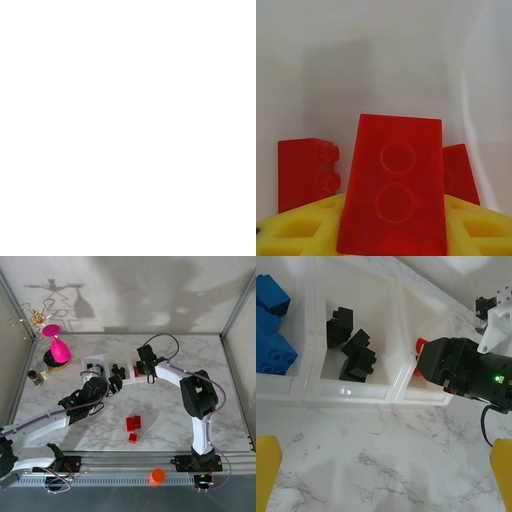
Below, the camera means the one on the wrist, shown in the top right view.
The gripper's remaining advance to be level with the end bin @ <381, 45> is 0.092 meters.
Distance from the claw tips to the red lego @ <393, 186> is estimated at 0.023 meters.
